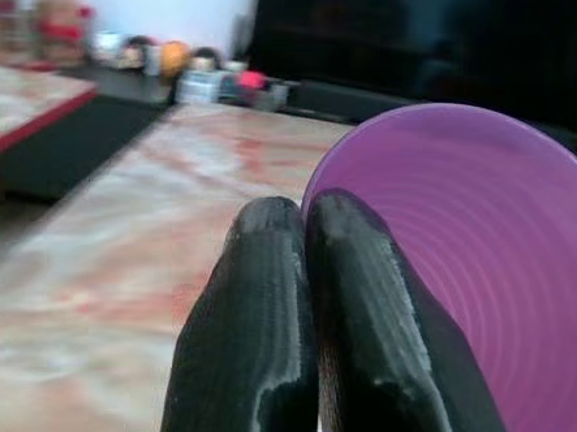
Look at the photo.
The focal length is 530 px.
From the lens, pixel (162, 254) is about 45.5 cm away.
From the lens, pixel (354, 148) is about 12.1 cm away.
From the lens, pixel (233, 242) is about 7.8 cm away.
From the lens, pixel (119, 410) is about 30.5 cm away.
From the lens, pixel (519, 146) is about 12.4 cm away.
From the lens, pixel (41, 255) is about 42.7 cm away.
